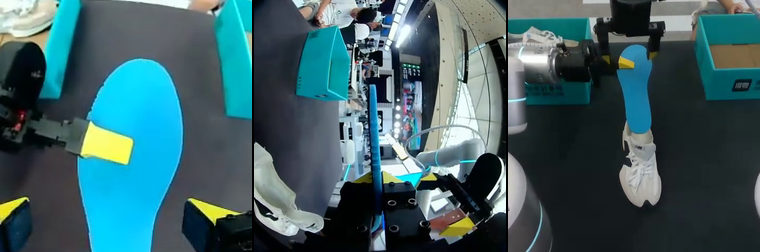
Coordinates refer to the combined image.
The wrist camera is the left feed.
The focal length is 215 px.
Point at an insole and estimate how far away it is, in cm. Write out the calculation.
Location: (130, 180)
Endpoints: (77, 166), (169, 187)
Size in the image = sqrt((169 - 77)^2 + (187 - 166)^2) = 94 px
Real size: about 8.0 cm
Depth = focal length * real size / size in the image = 215 * 8.0 / 94 = 18.3 cm
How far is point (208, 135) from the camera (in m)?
0.471
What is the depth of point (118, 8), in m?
0.561
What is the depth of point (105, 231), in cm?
17.6
